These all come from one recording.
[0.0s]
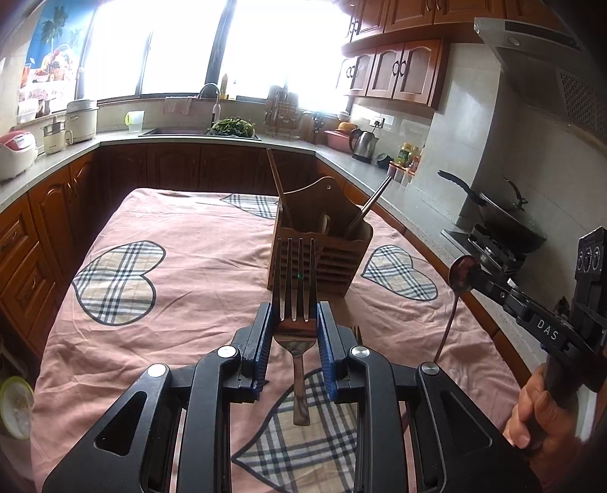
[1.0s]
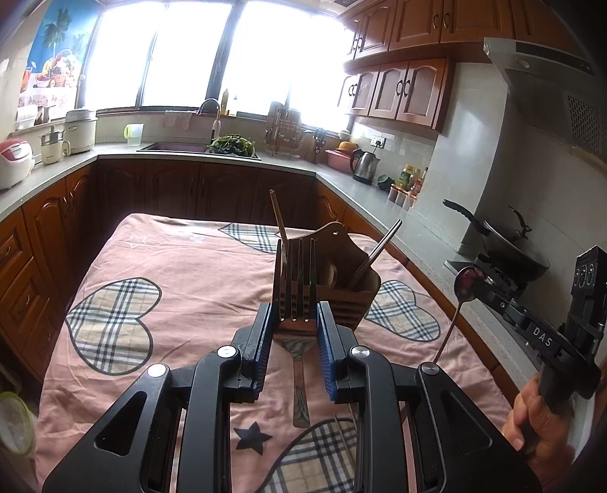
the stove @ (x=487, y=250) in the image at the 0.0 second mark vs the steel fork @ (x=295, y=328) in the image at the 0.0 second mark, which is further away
The stove is deeper.
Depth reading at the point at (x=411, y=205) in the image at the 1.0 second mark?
I'd estimate 112.5 cm.
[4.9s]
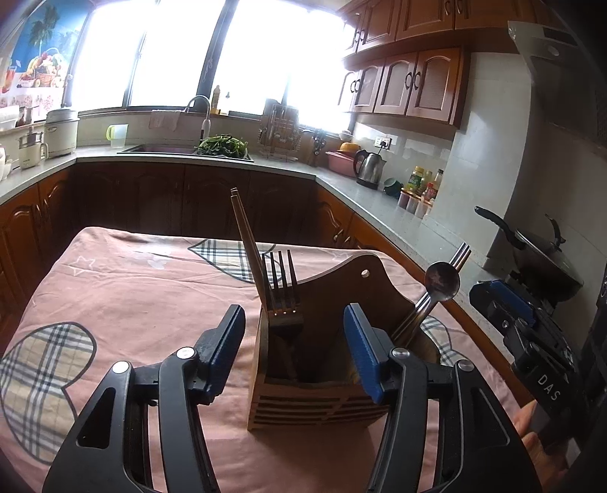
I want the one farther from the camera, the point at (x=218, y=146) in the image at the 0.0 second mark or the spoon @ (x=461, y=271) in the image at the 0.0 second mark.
That would be the point at (x=218, y=146) in the image at the 0.0 second mark.
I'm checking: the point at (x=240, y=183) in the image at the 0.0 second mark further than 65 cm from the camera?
Yes.
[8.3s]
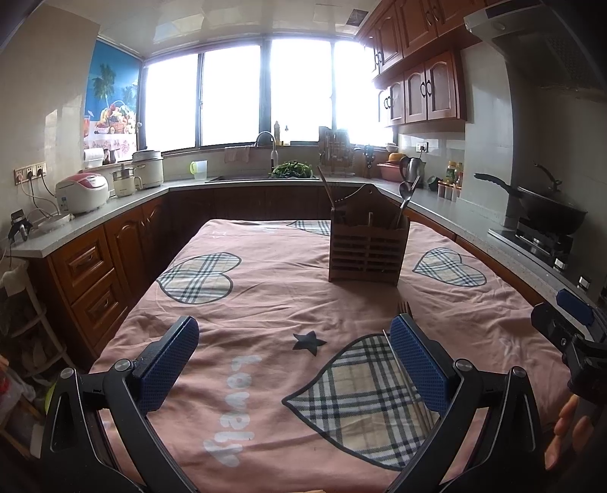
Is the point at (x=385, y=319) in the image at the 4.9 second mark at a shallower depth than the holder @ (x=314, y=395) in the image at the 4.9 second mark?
No.
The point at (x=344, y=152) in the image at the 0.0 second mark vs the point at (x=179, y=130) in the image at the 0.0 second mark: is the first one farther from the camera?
Yes.
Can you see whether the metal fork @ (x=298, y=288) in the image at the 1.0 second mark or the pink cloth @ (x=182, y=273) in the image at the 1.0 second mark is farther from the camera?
Probably the pink cloth.
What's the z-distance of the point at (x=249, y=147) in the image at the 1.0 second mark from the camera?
Roughly 147.4 cm.
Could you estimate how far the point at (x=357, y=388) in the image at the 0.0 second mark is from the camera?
About 6.4 cm from the camera.
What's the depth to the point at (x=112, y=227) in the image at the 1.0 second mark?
Depth: 123.6 cm.
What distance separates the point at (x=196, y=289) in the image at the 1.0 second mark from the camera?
I'd estimate 40.6 cm.
